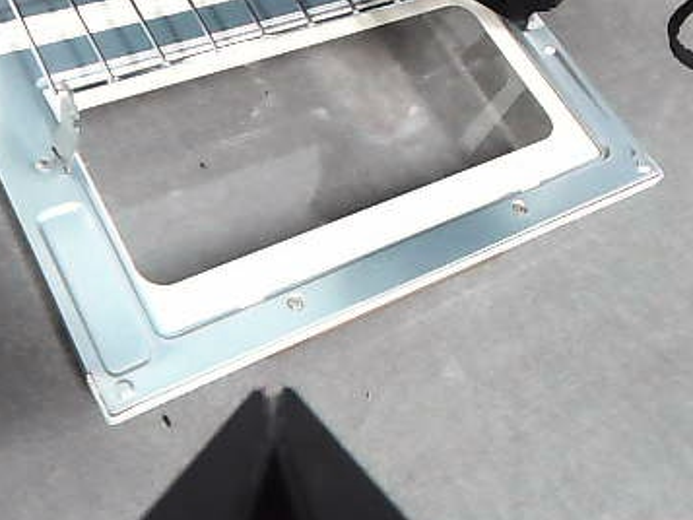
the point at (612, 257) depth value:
46.7 cm
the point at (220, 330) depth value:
33.5 cm
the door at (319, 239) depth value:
36.6 cm
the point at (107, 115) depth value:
41.1 cm
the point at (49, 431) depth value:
34.0 cm
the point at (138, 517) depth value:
33.8 cm
